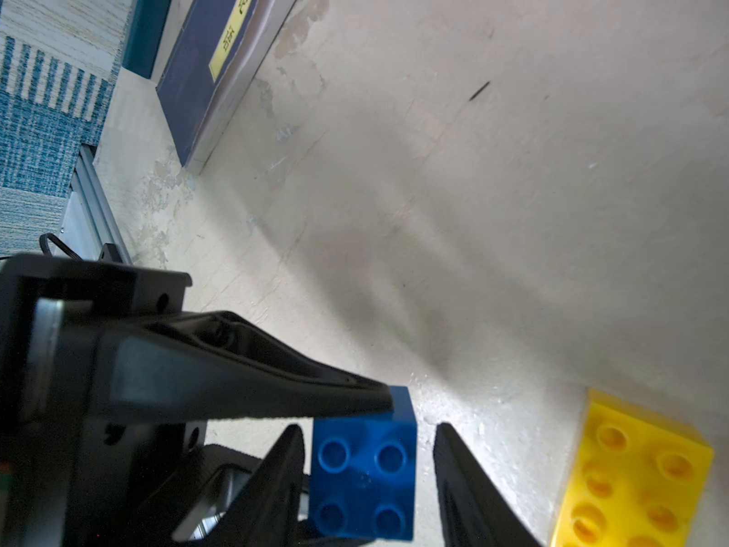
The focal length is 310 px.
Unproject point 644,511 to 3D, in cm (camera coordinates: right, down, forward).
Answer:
(9.2, 7.3, 10.1)

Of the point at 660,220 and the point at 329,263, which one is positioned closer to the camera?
the point at 660,220

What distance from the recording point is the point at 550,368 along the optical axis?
13.3 cm

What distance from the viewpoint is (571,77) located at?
0.13m

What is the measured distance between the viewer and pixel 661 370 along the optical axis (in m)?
0.11

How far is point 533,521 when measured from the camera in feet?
0.45

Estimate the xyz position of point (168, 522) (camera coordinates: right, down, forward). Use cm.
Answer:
(-5.9, 7.0, 9.4)

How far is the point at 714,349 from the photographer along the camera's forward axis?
4.19 inches

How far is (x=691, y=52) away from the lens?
11.1cm

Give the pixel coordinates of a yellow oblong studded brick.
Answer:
(632, 473)

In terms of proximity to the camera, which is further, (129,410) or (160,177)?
(160,177)

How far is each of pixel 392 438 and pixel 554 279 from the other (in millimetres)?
95

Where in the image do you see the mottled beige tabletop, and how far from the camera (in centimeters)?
[504,213], 14.5 centimeters

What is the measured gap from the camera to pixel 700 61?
0.11m

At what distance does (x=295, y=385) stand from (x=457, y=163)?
5.01 inches

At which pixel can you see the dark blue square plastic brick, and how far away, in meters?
(361, 473), 0.092 meters

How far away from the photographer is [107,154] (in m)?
0.44

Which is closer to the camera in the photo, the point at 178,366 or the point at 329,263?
the point at 178,366

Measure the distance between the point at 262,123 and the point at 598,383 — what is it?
0.876ft

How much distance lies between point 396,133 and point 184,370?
0.15 metres
